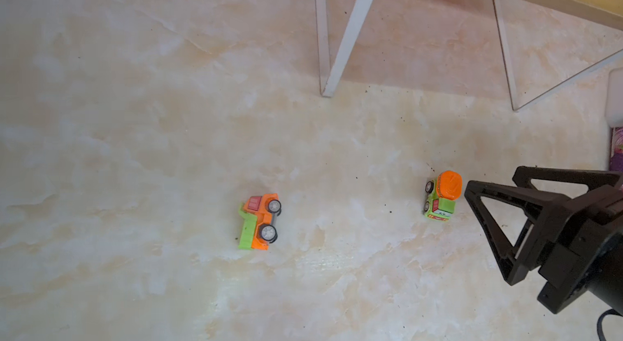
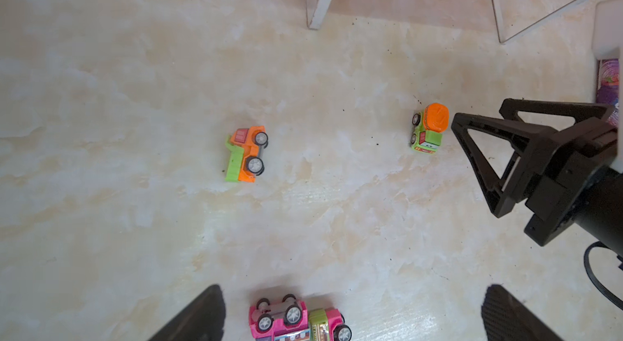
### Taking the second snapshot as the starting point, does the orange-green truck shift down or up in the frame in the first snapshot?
Down.

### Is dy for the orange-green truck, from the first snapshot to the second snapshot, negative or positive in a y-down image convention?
Negative.

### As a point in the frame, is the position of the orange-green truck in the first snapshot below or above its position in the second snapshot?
Below.

